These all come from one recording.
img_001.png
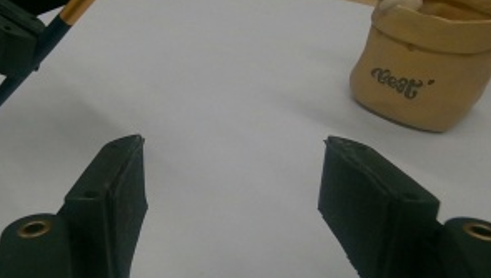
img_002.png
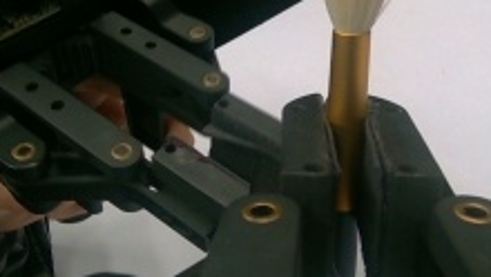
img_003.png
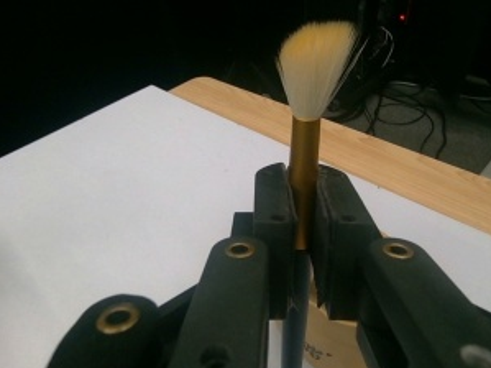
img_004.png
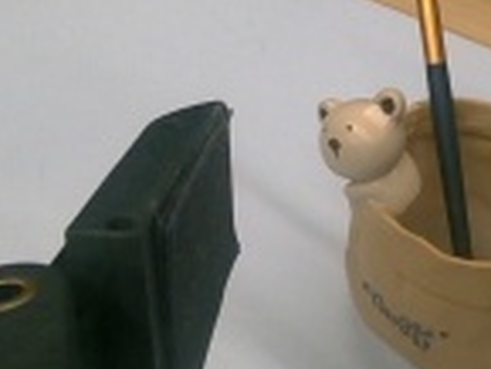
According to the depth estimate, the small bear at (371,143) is 21.6 cm from the camera.
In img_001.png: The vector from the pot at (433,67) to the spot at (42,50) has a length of 21.4 cm.
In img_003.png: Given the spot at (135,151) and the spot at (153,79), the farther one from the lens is the spot at (153,79).
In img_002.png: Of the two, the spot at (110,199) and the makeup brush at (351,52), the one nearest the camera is the makeup brush at (351,52).
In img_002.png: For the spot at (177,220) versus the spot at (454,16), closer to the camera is the spot at (177,220).
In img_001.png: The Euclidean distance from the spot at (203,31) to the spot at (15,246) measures 36.6 cm.
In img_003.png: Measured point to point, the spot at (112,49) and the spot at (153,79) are 18.7 cm apart.
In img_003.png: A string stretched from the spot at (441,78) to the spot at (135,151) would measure 151.6 cm.
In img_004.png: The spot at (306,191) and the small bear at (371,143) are 12.7 cm apart.
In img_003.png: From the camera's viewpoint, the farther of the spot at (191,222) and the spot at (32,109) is the spot at (32,109).
